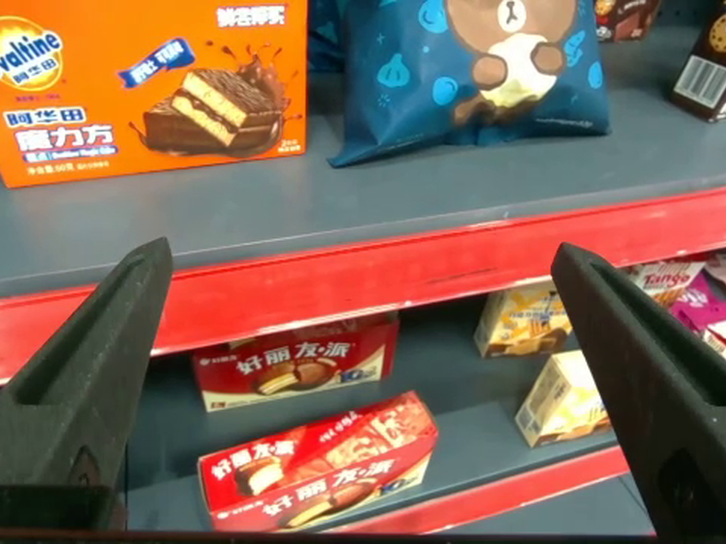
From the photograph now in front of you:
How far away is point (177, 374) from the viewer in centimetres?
66.9

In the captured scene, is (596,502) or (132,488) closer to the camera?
(132,488)

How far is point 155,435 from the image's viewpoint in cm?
60.7

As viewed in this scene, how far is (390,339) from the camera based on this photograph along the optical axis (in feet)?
2.15

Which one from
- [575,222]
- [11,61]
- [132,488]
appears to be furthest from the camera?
[132,488]

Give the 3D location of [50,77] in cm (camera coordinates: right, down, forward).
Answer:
(-15.9, -9.9, 24.1)

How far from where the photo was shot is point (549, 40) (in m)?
0.30

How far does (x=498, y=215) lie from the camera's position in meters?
0.29

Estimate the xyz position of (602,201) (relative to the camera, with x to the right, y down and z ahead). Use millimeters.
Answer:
(145, -43, 310)

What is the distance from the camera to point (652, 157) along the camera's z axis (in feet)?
1.14

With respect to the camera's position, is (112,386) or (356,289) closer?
(112,386)

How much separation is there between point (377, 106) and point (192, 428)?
49.5 cm

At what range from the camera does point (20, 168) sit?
0.862ft

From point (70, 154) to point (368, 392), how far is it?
508 mm

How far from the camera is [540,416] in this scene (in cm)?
62.3

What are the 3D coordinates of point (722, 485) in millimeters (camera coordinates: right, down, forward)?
(49, 29, 71)

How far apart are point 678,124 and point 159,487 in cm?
62.5

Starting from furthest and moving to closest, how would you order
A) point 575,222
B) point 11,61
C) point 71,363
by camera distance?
1. point 575,222
2. point 11,61
3. point 71,363

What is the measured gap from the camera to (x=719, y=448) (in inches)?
2.82

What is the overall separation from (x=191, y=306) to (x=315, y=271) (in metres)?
0.07

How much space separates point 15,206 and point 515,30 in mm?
296

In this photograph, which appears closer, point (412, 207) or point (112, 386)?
point (112, 386)

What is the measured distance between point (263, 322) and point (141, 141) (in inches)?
5.01
